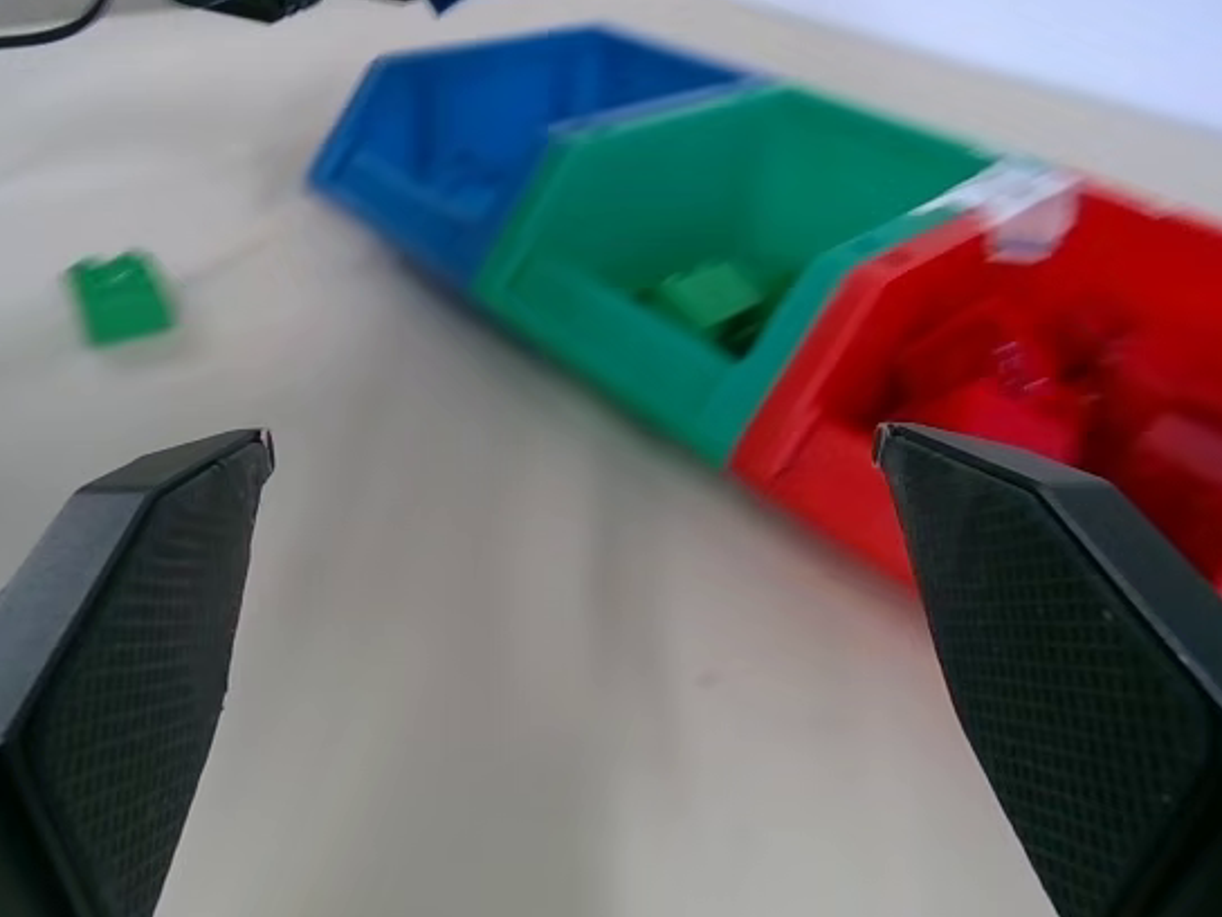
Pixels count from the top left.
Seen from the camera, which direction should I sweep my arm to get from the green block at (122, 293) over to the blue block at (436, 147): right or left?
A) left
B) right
B)
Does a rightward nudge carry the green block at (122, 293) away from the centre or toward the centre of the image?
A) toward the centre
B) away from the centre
A)
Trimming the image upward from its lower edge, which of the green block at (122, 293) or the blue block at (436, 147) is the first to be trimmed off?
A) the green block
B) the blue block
A)
